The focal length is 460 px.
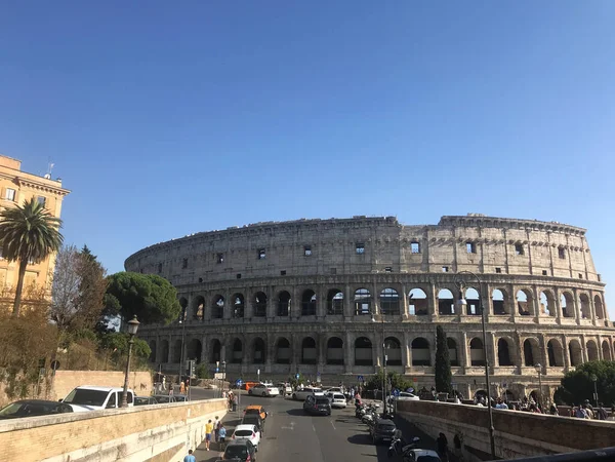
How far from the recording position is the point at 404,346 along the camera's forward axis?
55.0m

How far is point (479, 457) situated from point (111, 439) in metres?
16.4

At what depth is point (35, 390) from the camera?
2612 cm

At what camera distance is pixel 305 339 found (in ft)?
201

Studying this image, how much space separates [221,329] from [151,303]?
1166 centimetres

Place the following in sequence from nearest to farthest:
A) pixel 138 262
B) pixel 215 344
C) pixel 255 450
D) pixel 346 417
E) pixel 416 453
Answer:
pixel 416 453 < pixel 255 450 < pixel 346 417 < pixel 215 344 < pixel 138 262

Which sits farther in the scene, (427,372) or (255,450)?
(427,372)

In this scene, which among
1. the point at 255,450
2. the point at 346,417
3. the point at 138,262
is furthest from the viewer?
the point at 138,262

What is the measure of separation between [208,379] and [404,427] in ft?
103

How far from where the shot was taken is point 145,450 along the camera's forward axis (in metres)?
16.9

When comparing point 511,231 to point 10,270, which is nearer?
point 10,270

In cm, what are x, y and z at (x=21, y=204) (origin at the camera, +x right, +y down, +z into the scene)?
(-2604, -238, 4172)

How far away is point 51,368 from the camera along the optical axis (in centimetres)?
2992

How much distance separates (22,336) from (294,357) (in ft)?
117

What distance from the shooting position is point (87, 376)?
31.2 m

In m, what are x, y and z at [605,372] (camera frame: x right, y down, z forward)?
(29.78, 14.09, 45.91)

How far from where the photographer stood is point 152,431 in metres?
17.7

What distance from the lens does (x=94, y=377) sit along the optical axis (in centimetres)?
3206

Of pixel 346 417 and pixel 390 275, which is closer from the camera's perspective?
pixel 346 417

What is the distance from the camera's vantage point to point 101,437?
13180 mm

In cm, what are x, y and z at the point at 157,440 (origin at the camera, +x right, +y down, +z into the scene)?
(-603, 842, 1844)

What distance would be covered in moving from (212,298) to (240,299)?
4011mm

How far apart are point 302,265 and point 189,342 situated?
65.4 ft
